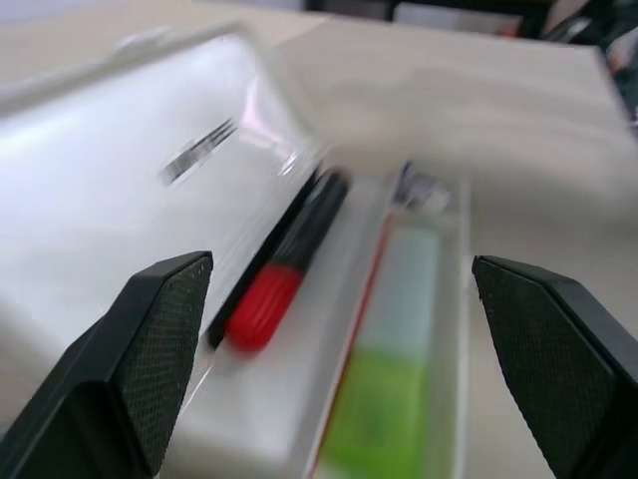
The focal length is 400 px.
Prompt: Tell me how far into the scene the surface at (180,267) sits, measured from the camera. Use centimetres.
Response: 8.3 centimeters

Prompt: Depth of the surface at (196,311) from the viewer in centimetres?
Response: 9.2 centimeters

Prompt: Which one is deeper in the image, the surface at (501,280) or the surface at (297,218)?
Response: the surface at (297,218)

